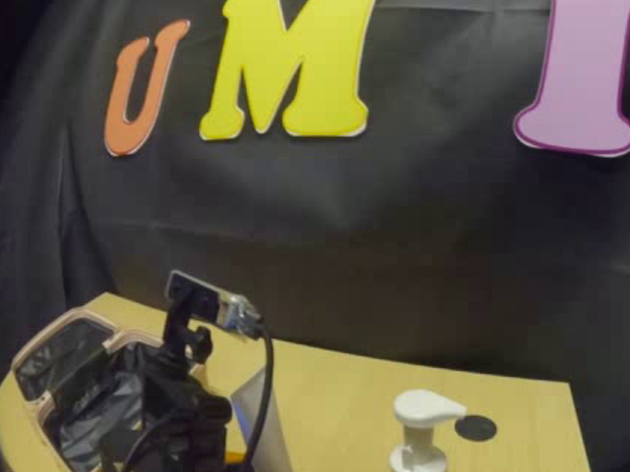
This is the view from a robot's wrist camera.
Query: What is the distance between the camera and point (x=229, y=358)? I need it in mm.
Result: 798 millimeters.
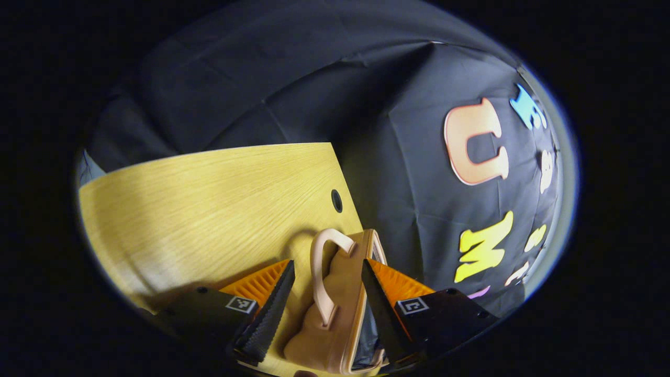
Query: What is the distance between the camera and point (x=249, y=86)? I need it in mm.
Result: 273 millimeters.
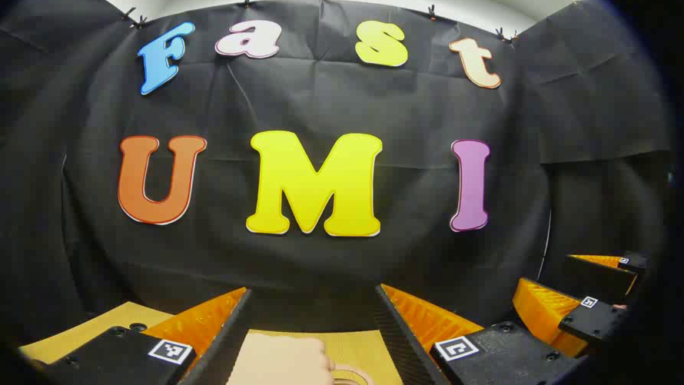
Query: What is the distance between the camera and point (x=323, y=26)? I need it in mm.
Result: 617 millimeters.
